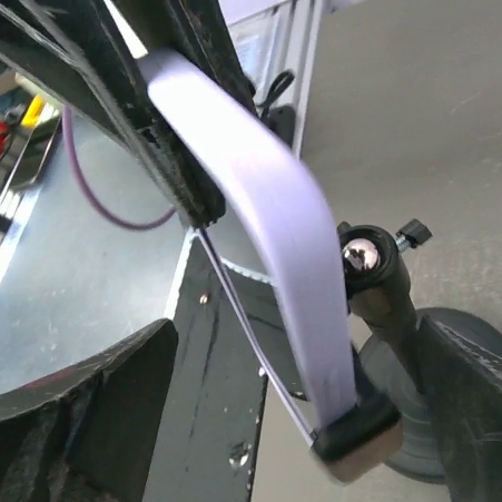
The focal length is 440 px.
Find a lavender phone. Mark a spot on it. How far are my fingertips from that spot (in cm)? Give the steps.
Where the fingertips would meet: at (298, 330), depth ≈ 14.9 cm
Lavender phone: at (276, 212), depth ≈ 6.3 cm
Ahead = object depth - fingertip depth = 6.3 - 14.9 = -8.6 cm
Right of the fingertips ≈ -0.1 cm
Down from the fingertips ≈ -2.9 cm
Distance = sqrt(ahead^2 + right^2 + down^2) = sqrt((-8.6)^2 + (-0.1)^2 + (-2.9)^2) = 9.1 cm
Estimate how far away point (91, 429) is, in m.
0.088
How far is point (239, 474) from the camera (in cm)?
32.7
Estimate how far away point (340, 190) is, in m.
0.407
